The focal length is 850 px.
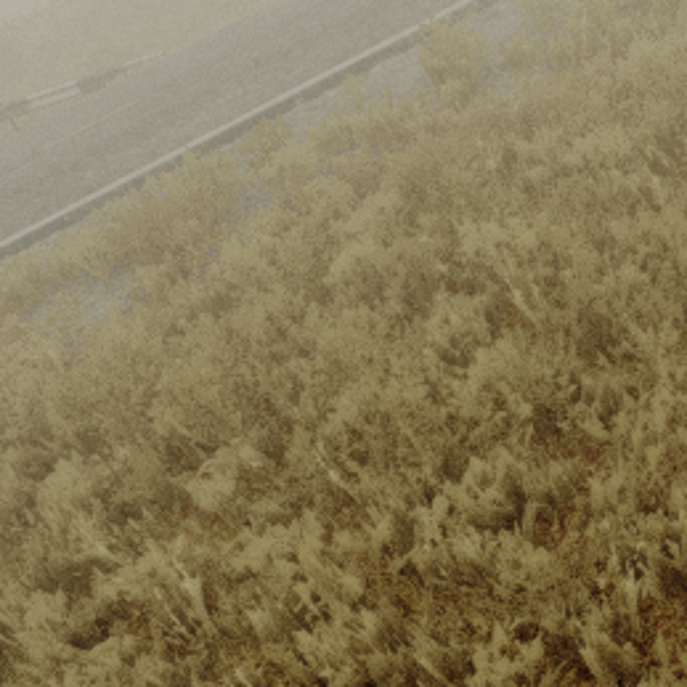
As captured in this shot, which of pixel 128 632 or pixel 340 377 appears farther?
pixel 340 377

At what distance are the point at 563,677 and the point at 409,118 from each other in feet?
20.7

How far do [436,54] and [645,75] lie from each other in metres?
2.54

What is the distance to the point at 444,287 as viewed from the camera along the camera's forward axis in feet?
18.0

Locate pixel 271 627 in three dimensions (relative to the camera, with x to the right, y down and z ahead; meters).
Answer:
(-0.30, 1.26, 3.87)

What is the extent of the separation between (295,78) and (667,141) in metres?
6.27

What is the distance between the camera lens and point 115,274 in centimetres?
865

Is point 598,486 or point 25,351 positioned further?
point 25,351

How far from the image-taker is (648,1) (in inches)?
310

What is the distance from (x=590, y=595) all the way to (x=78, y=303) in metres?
6.36

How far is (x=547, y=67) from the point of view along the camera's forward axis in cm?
790

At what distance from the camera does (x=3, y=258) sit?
10714 millimetres

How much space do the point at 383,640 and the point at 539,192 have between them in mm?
3827

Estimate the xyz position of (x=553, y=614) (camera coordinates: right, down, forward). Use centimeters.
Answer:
(82, 103, 323)

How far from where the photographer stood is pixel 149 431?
597cm

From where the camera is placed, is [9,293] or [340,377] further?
[9,293]

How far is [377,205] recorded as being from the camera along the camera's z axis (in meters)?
6.38

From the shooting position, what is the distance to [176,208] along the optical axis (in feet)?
27.0

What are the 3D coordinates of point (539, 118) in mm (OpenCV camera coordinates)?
(1635, -1864, 6806)

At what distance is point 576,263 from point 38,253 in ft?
24.2

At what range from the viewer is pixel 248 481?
16.5ft

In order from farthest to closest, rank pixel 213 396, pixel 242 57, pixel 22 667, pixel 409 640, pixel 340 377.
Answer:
pixel 242 57 → pixel 213 396 → pixel 340 377 → pixel 22 667 → pixel 409 640

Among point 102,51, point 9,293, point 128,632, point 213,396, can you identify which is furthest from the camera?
point 102,51
